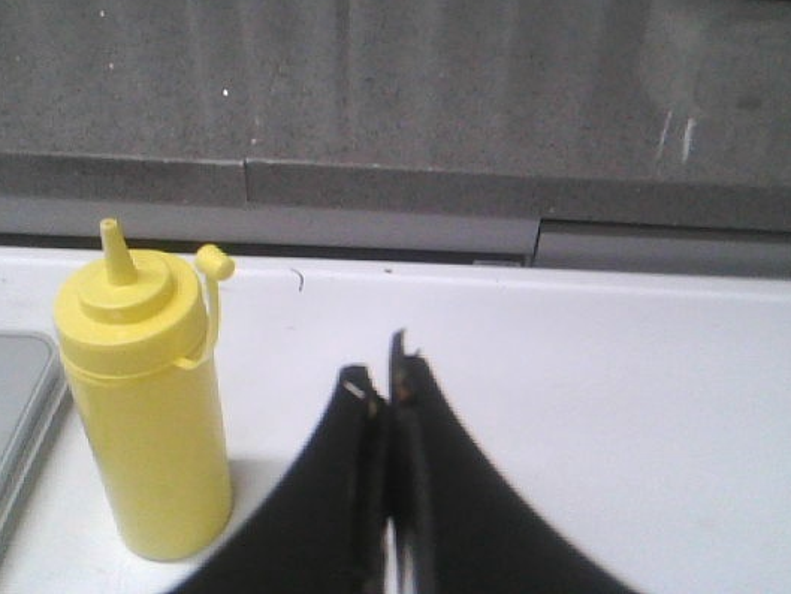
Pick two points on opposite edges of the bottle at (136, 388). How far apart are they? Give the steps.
True size: about 6.3 cm
Edge pixels: (71, 388), (218, 390)
Size in pixels = sqrt((218 - 71)^2 + (390 - 388)^2) = 147 px
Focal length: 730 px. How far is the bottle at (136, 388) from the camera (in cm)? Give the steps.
Depth = focal length * true size / size in pixels = 730 * 6.3 / 147 = 31.3 cm
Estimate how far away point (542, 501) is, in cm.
42.0
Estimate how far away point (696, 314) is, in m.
0.55
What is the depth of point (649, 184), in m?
0.52
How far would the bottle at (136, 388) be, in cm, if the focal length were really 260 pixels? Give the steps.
Depth = focal length * true size / size in pixels = 260 * 6.3 / 147 = 11.1 cm
